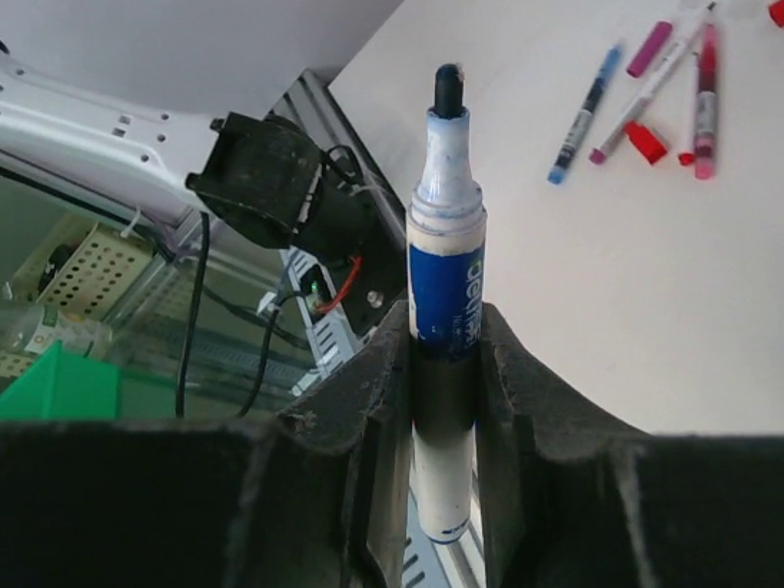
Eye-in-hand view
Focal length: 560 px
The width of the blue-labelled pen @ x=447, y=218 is 1.4 centimeters.
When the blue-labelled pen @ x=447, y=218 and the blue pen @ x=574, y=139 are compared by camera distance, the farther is the blue pen.
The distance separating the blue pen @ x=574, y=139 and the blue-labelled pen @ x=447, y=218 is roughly 32.3 centimeters.
